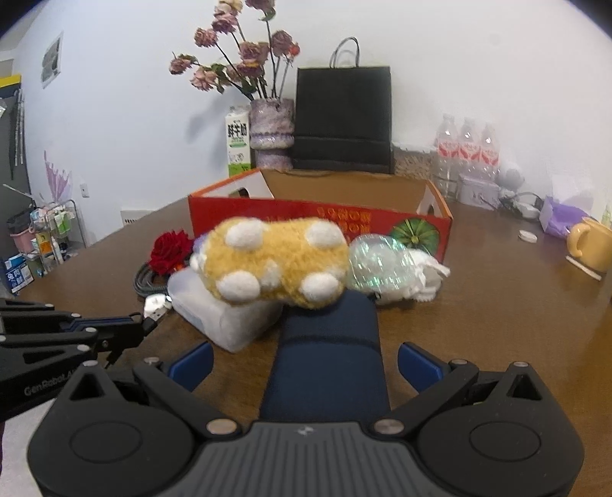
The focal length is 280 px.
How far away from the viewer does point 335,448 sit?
49 mm

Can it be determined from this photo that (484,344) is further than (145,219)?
No

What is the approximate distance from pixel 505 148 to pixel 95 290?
969mm

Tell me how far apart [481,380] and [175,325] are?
238 mm

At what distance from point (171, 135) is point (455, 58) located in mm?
1022

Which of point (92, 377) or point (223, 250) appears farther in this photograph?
point (223, 250)

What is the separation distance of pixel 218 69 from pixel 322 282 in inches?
30.49

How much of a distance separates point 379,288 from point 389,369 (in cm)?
6.8

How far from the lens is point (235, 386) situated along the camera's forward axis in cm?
18.2

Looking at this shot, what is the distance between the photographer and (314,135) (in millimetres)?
685

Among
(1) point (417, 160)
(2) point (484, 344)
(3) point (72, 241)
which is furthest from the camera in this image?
(3) point (72, 241)

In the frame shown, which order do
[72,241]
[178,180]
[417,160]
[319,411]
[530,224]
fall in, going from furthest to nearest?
[72,241] → [178,180] → [417,160] → [530,224] → [319,411]

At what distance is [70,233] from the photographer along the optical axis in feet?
4.706

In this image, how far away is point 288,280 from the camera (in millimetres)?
177

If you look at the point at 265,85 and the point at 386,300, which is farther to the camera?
the point at 265,85

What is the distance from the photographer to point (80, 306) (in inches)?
10.08

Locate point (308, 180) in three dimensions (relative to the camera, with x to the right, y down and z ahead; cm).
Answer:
(0.2, -18.2, 52.4)

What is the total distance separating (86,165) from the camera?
1.151 m

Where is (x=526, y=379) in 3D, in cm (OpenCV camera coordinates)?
(7.2, 3.4, 6.8)

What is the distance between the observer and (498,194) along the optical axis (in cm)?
57.5

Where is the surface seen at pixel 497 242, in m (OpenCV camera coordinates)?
(0.325, -0.058, 0.407)

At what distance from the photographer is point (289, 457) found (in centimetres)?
4.6

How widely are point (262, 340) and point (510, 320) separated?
0.241 metres
